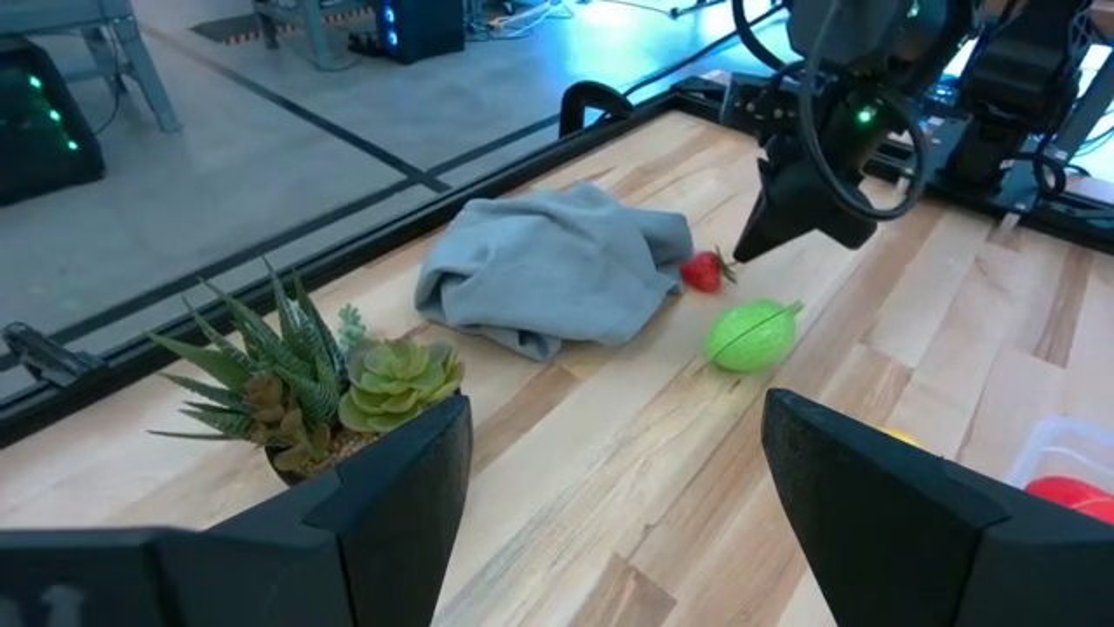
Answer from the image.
Question: Hey, quick one: is the grey cloth located at [550, 269] or the green fruit located at [752, 337] the smaller object in real life?
A. the green fruit B. the grey cloth
Answer: A. the green fruit

Question: Assuming the potted plant stays put, should the grey cloth located at [550, 269] be carried down or up in the picture to reach it?
A. up B. down
Answer: B. down

Question: Direction check: does moving the grey cloth located at [550, 269] to the potted plant mean going left or right in the image?
A. right B. left
Answer: B. left

Question: would the potted plant travel farther from the camera or closer to it on its way to the green fruit located at [752, 337]?
A. closer B. farther
Answer: B. farther

Question: If the grey cloth located at [550, 269] were picked up and set down at the green fruit located at [752, 337], which way would it have moved across the image: left or right?
A. right B. left
Answer: A. right

Question: Is the grey cloth located at [550, 269] closer to the camera or farther from it than the potted plant?
A. farther B. closer
Answer: A. farther

